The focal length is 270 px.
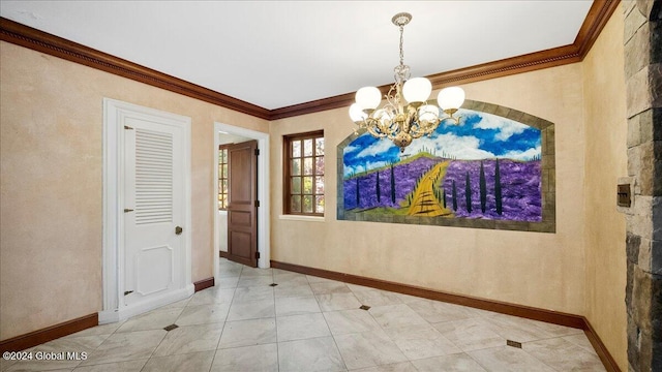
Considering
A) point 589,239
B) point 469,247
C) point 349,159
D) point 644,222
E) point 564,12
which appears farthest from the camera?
point 349,159

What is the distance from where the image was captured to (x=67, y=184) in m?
2.44

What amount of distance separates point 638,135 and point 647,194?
0.28m

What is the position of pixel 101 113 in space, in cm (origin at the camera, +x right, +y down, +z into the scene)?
(-229, -73, 267)

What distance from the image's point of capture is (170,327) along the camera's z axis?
8.55 feet

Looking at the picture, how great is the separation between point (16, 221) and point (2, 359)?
105 centimetres

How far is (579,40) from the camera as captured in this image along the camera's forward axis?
2.35 meters

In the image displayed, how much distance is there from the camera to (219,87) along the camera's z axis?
3.50 m

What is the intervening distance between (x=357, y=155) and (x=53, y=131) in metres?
3.15

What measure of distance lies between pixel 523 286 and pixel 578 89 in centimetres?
199

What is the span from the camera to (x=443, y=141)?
10.3 ft

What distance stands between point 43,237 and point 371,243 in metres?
3.34

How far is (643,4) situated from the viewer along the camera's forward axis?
119 cm

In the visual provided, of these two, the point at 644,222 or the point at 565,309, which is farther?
the point at 565,309

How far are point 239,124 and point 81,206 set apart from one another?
215 cm

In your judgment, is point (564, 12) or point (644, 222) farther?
point (564, 12)

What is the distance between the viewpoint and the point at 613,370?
6.03 ft

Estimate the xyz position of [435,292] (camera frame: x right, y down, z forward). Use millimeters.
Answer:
(1240, 1264, 3158)

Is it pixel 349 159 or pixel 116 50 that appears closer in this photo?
pixel 116 50

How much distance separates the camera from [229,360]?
2.09 metres

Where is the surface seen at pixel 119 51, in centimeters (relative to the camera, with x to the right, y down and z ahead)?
(-205, -131, 259)

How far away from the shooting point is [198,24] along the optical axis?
85.5 inches

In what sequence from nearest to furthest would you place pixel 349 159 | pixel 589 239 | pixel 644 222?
1. pixel 644 222
2. pixel 589 239
3. pixel 349 159
